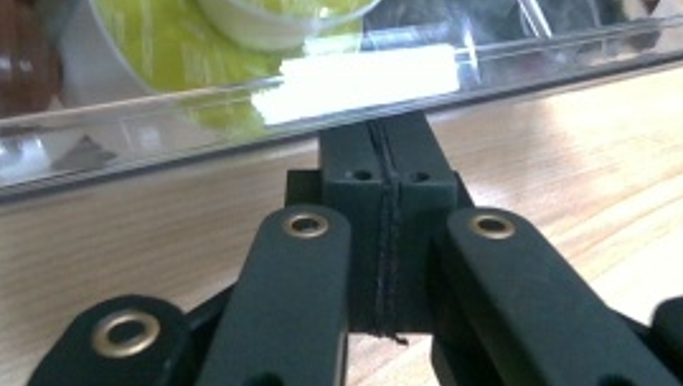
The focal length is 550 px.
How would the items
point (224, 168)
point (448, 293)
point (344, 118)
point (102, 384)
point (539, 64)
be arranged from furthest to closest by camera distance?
1. point (224, 168)
2. point (539, 64)
3. point (344, 118)
4. point (448, 293)
5. point (102, 384)

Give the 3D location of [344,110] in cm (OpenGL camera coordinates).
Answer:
(0.0, 1.6, -10.7)

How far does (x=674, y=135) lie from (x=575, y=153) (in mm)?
73

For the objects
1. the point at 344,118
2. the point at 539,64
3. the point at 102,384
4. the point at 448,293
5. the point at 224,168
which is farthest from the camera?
the point at 224,168

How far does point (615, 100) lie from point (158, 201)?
23.3 centimetres

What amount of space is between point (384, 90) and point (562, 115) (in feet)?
0.588

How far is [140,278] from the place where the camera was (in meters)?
0.166

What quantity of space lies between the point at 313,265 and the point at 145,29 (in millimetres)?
67

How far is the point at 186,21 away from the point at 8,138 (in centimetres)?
4.4

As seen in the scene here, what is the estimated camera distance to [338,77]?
111 millimetres

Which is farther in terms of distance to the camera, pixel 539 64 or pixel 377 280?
pixel 539 64

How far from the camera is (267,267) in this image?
2.80 inches

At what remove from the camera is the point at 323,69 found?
0.112m

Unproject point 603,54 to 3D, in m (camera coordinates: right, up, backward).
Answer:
(0.082, 0.043, -0.170)

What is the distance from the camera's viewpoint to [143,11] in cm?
11.1

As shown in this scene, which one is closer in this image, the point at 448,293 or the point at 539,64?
the point at 448,293

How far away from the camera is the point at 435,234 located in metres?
0.084

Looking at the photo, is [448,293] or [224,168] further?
[224,168]

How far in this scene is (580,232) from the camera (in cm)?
23.3

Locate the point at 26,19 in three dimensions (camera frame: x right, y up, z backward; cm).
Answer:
(-6.0, 3.3, -10.1)

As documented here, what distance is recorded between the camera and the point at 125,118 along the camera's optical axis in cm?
10.5

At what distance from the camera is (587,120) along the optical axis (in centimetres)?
26.9

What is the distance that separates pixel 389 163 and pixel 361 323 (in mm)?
27
